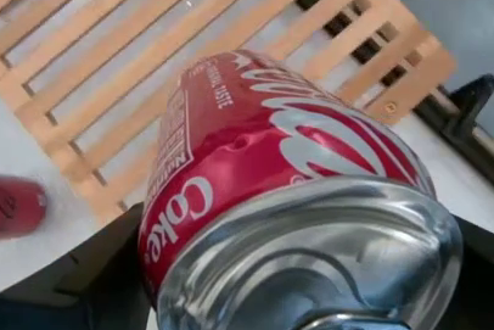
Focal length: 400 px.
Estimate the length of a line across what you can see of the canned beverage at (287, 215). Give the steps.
Actual size ~ 5.9 cm
Edges: (142, 215), (452, 215)
Size in the image = 452 - 142 = 310 px
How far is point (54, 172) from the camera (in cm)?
44.4
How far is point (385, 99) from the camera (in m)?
0.272
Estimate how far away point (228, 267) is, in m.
0.070
